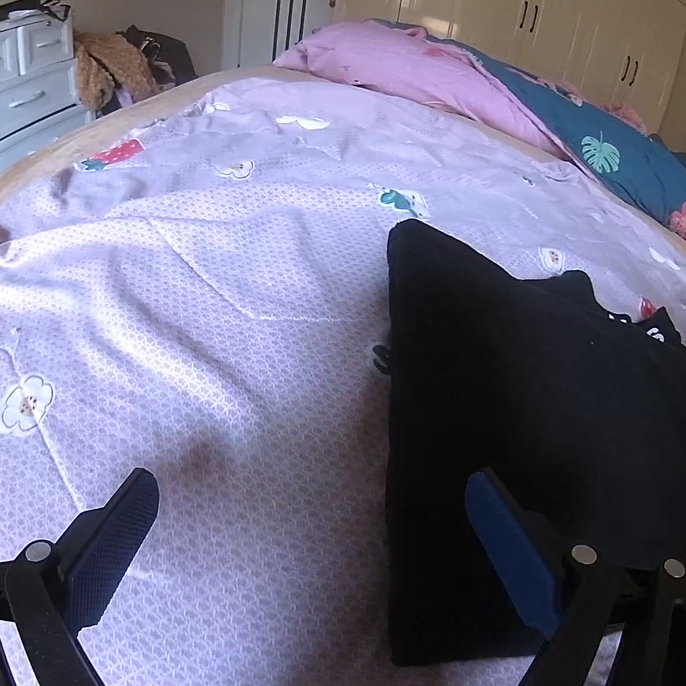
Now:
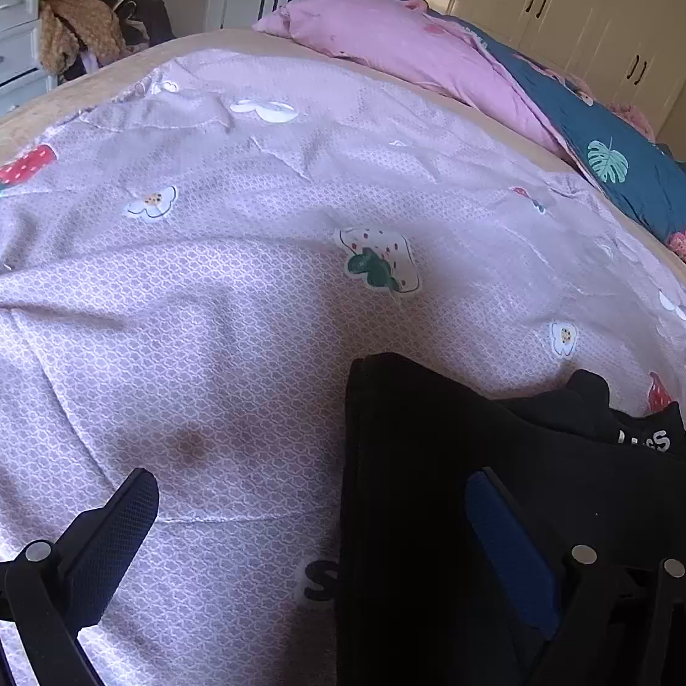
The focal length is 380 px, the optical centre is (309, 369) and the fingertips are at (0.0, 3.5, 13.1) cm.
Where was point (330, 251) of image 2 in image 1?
[368, 190]
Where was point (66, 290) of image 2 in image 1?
[184, 208]
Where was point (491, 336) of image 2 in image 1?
[490, 250]
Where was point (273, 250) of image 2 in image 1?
[330, 188]
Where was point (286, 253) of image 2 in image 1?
[338, 190]
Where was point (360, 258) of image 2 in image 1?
[389, 194]
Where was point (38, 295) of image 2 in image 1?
[161, 212]
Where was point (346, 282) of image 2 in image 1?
[380, 208]
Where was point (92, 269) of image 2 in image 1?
[205, 195]
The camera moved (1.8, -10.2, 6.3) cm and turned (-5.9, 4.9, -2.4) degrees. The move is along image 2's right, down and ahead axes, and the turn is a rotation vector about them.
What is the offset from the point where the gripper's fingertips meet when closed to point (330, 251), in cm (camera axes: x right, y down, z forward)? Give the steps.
In image 1: (368, 190)
Lens distortion: too large to triangulate
Depth by eye ≈ 19.6 cm
Right of the camera ≈ 1.1 cm
Down from the camera ≈ -6.3 cm
Offset = (right, down, depth) − fingertips = (1.1, -6.3, 19.6) − (0.0, 3.5, 13.1) = (1.1, -9.8, 6.5) cm
Between the fingers? no
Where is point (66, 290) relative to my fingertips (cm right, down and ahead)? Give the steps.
In image 1: (184, 208)
Lens distortion: too large to triangulate
Depth by eye ≈ 15.4 cm
Right of the camera ≈ -11.8 cm
Down from the camera ≈ -3.9 cm
Offset = (right, down, depth) − fingertips = (-11.8, -3.9, 15.4) − (0.0, 3.5, 13.1) = (-11.8, -7.4, 2.3) cm
Between the fingers? no
